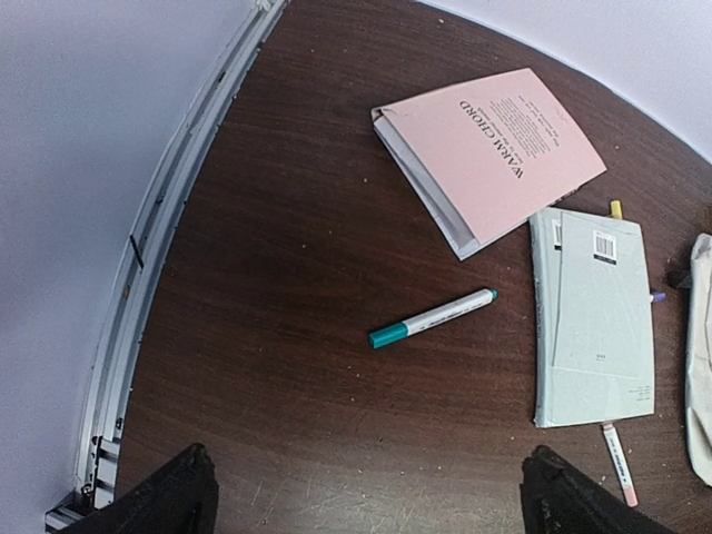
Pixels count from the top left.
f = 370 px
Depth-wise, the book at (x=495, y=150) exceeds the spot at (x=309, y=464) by 0.058 m.
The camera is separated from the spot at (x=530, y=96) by 0.359 m.
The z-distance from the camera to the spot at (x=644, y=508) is 0.309 m.
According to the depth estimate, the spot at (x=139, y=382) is 0.256 m from the camera.
